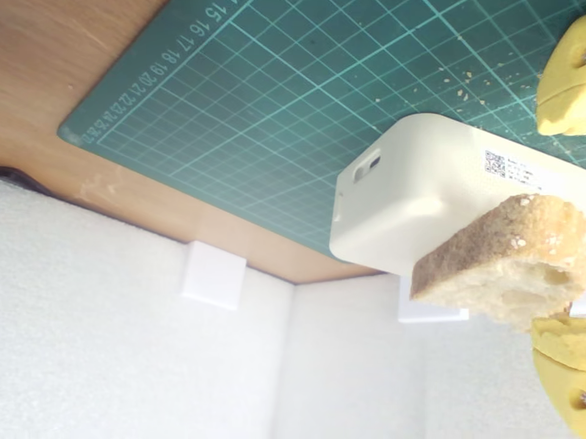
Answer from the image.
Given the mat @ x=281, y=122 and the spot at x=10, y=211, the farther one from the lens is the spot at x=10, y=211.
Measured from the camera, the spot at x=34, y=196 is 43.4 cm away.
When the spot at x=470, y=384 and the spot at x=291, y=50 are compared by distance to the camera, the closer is the spot at x=291, y=50.
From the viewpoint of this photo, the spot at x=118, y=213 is 47.5 cm away.
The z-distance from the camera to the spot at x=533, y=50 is 20.4 cm.
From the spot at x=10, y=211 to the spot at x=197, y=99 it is 25.8 cm.
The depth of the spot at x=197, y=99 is 27.3 cm.
